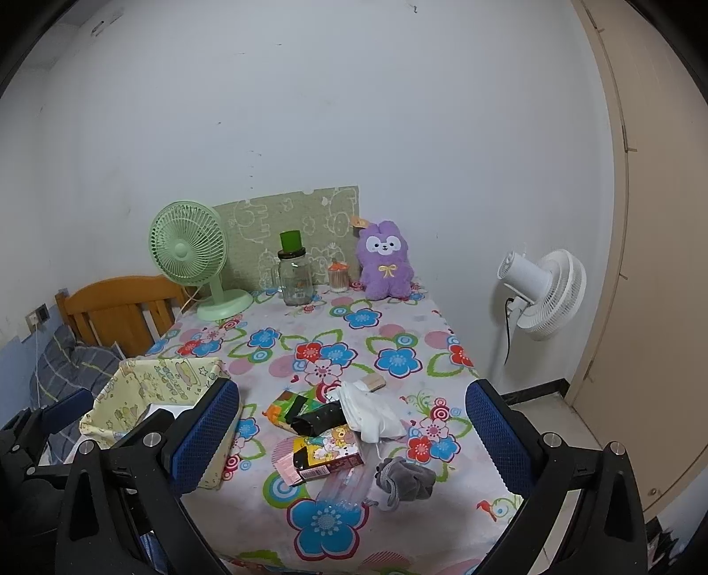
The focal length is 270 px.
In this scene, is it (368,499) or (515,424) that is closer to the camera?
(515,424)

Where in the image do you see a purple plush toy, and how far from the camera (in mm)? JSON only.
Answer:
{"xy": [385, 261], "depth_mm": 677}

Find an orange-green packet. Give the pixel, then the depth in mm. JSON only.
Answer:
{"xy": [288, 405], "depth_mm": 355}

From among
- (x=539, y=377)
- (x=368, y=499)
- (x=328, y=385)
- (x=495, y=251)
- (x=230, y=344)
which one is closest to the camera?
(x=368, y=499)

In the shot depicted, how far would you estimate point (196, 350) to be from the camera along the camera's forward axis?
20.91 inches

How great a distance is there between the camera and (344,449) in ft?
0.841

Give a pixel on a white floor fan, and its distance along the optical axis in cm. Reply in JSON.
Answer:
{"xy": [544, 291], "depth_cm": 63.6}

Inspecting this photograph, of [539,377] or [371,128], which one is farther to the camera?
[539,377]

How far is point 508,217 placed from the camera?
749 mm

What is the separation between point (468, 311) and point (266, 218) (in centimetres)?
72.4

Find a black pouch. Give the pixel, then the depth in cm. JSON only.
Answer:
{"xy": [319, 418], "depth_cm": 28.8}

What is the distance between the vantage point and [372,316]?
61.3cm

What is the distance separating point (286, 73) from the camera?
0.550 meters

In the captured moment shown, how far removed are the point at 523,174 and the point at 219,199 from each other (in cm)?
96.1

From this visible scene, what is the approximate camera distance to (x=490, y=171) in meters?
0.689

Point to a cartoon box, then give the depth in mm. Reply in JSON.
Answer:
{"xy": [327, 455], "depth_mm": 254}

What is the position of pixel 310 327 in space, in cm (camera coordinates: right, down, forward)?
(-8.9, 5.4, 59.0)

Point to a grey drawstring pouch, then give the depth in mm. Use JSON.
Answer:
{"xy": [405, 479], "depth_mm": 215}

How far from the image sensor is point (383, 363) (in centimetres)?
45.8

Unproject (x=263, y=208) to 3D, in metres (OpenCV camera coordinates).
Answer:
(-0.258, -0.275, 0.729)

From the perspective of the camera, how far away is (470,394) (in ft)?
0.342

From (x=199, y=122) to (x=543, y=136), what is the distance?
1.105 meters

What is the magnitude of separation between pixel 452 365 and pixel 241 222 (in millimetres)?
683
